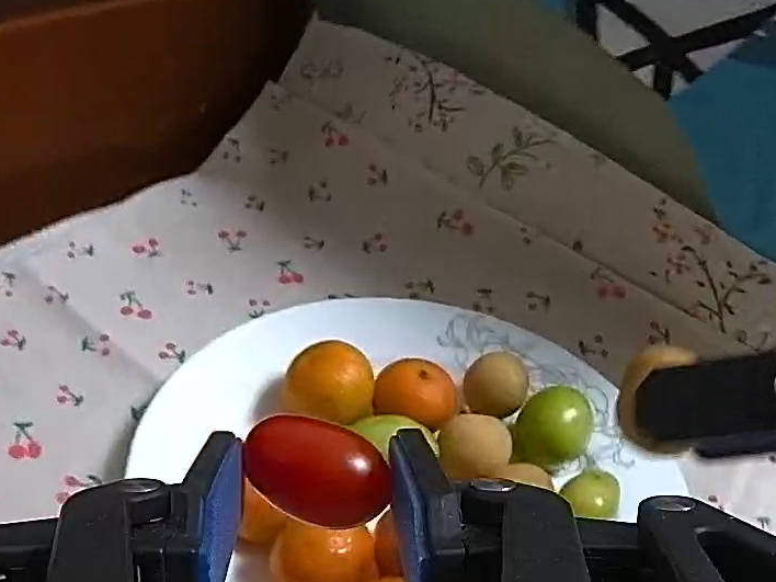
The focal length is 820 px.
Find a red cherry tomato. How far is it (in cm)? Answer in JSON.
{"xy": [311, 467], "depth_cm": 13.8}
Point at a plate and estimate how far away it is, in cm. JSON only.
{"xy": [226, 384], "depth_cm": 30.5}
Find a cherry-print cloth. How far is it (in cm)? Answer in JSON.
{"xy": [373, 175], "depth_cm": 40.7}
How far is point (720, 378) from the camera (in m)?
0.162
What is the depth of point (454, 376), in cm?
33.2
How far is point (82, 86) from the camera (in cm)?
37.7
